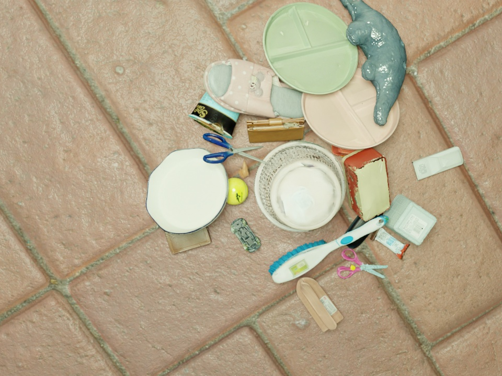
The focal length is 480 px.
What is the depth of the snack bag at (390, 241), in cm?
120.4
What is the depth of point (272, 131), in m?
1.099
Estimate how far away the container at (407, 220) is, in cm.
115.7
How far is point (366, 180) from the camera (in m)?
1.076
